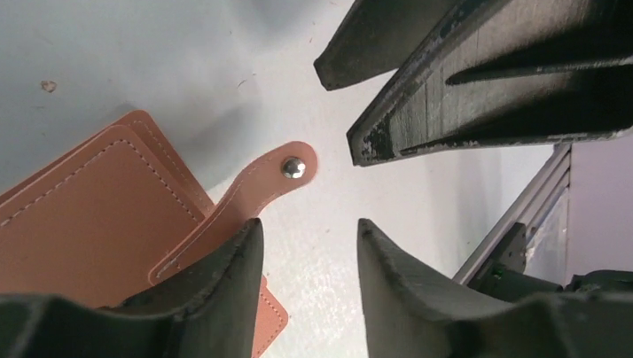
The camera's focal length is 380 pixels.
- If I'm looking through this camera, how far away is the spot at pixel (184, 13)? [centimeters] Format: JSON
- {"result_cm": 14.9}
- The spot at pixel (291, 92) is how far from the camera? [centimeters] Format: JSON
- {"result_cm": 19.1}
- In this photo, does the spot at pixel (31, 214) lie less than 8cm from the point the shot was taken from? Format: JSON
- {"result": false}
- From the camera's point of view, is the spot at pixel (451, 215) or the spot at pixel (175, 290) farther away? Format: JSON
- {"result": "spot at pixel (451, 215)"}
- How far from the camera would you say the spot at pixel (337, 194) is? [centimeters] Format: JSON
- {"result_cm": 22.5}
